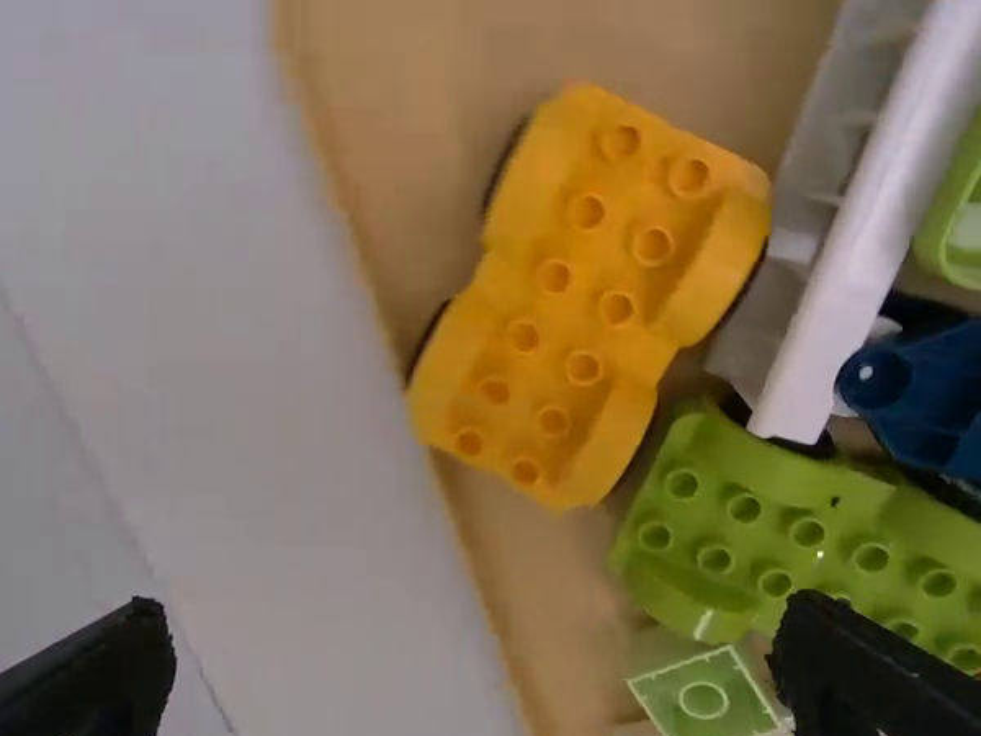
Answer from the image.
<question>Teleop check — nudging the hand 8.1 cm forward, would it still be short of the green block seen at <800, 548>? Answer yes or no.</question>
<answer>no</answer>
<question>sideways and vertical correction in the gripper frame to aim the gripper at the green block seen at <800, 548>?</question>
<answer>It's 7.9 cm to the right and 2.8 cm down.</answer>
